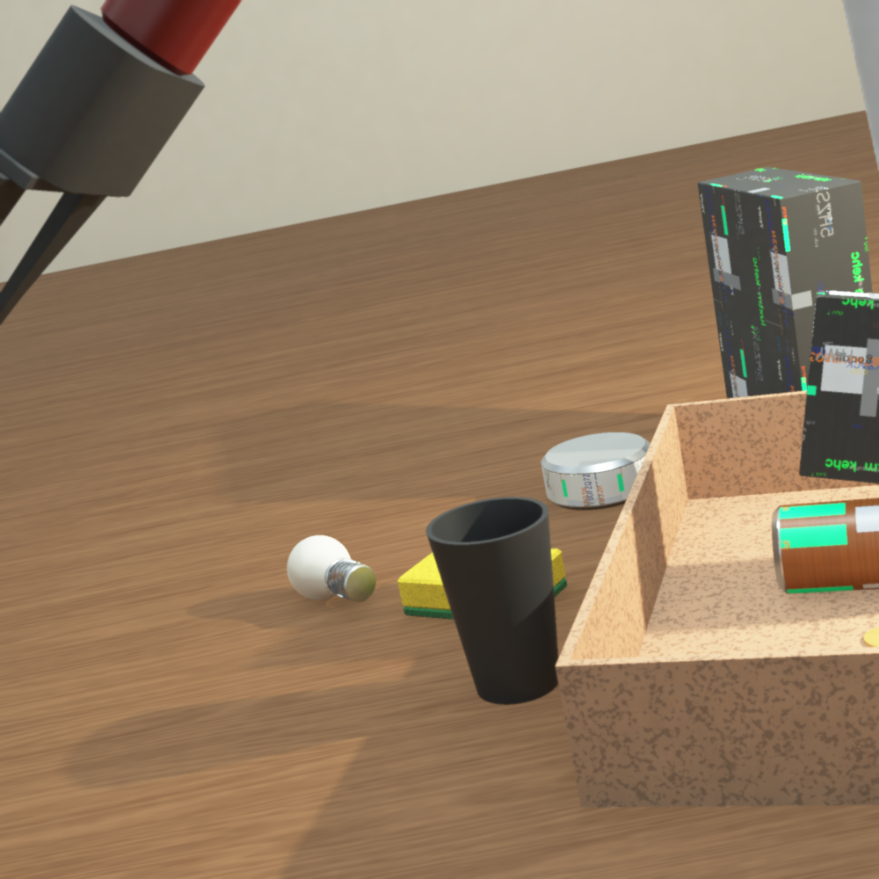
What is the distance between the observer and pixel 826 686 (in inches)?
24.07

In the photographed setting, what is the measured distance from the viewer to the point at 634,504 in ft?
2.716

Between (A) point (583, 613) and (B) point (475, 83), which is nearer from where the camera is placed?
(A) point (583, 613)

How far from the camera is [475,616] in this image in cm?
76.1

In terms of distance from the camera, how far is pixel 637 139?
10.312ft

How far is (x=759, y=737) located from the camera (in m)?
0.628

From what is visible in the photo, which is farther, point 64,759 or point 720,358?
point 720,358

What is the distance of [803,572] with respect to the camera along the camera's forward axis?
81.0cm

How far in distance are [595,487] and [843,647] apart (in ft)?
0.995

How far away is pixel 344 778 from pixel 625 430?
0.560m

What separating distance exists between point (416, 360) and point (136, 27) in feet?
3.685

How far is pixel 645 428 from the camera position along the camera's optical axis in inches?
47.77

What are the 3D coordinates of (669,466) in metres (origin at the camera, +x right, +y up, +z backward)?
(0.157, -0.018, -0.957)

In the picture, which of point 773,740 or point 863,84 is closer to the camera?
point 863,84

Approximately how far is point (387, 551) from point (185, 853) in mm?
381

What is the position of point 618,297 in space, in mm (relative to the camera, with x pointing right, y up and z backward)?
(223, 177, -1747)

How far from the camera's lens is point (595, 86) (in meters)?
3.106
